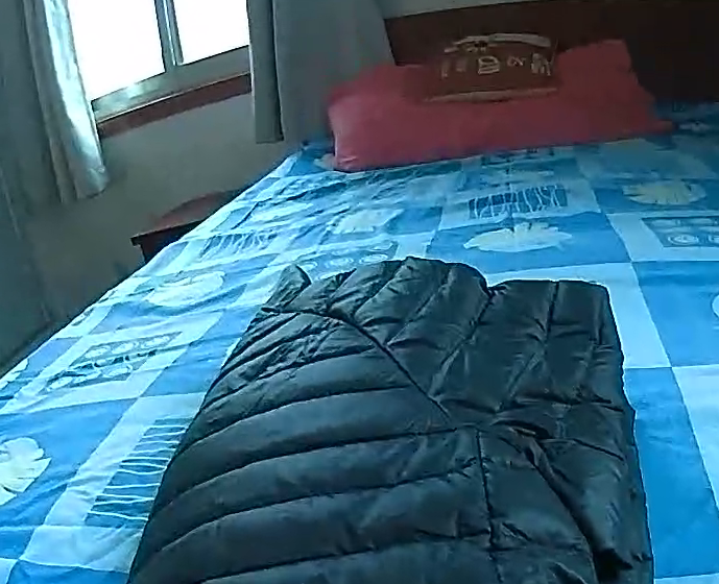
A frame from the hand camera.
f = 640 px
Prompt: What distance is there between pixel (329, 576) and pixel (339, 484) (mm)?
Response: 56 millimetres

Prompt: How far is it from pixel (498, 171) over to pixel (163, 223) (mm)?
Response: 1248 millimetres

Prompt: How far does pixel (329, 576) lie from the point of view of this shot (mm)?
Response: 221 millimetres

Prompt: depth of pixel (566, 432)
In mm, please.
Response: 281 millimetres

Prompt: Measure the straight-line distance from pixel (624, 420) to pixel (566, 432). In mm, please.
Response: 44 millimetres

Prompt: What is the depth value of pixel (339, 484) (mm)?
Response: 273 millimetres

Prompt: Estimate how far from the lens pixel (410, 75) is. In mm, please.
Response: 1679 millimetres

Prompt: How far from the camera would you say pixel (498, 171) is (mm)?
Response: 1223 millimetres

